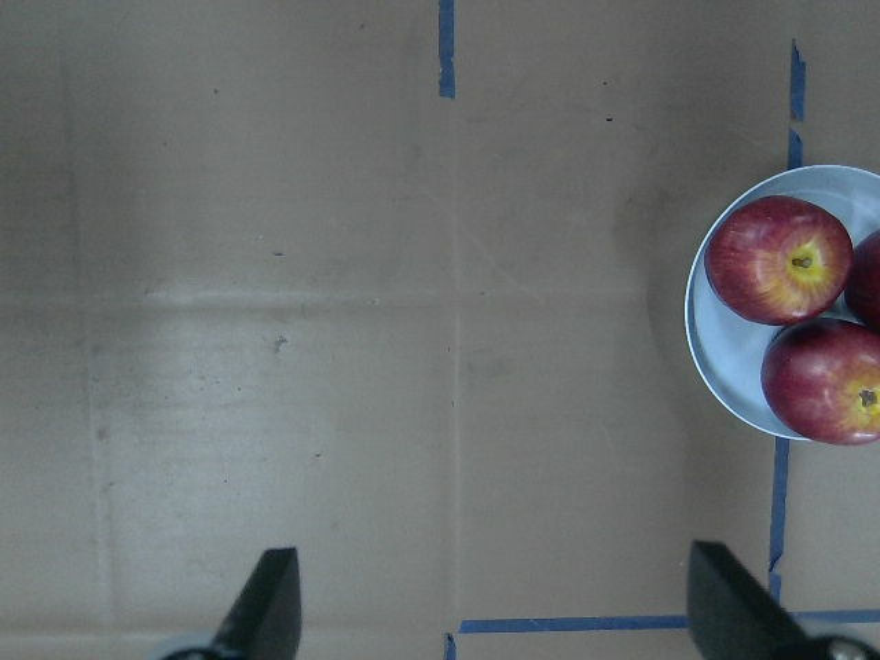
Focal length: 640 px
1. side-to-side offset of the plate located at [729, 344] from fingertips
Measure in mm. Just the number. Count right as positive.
180
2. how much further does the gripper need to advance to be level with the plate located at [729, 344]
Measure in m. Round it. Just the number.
0.28
